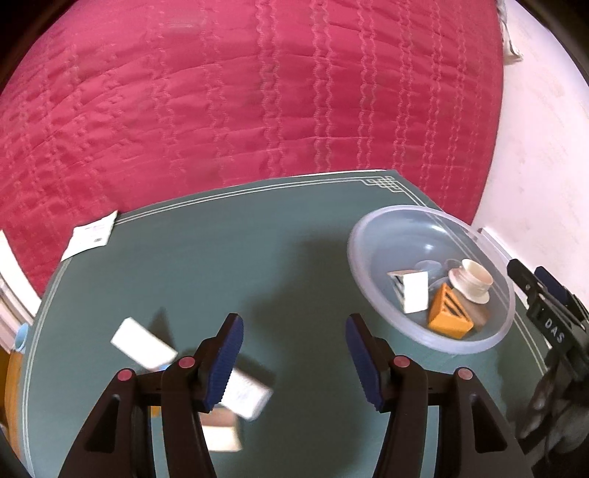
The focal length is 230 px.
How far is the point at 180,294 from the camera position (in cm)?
23.7

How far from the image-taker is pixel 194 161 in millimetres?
378

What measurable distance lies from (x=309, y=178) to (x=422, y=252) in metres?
0.26

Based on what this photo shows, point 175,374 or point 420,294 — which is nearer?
point 175,374

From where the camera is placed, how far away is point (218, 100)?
317 mm

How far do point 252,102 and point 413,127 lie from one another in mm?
371

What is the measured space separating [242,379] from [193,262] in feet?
0.58

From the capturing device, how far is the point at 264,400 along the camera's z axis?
0.517 feet

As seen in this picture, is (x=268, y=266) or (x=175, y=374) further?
(x=268, y=266)

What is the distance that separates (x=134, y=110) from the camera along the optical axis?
0.27 meters

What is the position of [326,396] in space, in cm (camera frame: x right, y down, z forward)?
(2.5, 11.3, 15.9)

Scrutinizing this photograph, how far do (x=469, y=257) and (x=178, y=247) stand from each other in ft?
1.41

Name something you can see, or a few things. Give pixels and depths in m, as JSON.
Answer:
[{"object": "bowl", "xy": [372, 235], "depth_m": 0.269}]

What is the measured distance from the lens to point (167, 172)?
0.37m

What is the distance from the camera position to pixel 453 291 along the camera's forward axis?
209mm

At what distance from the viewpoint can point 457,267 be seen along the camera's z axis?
25.0 cm

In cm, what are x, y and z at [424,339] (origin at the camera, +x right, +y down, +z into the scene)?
(10.5, 6.7, 15.6)

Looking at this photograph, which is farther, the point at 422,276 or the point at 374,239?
the point at 374,239
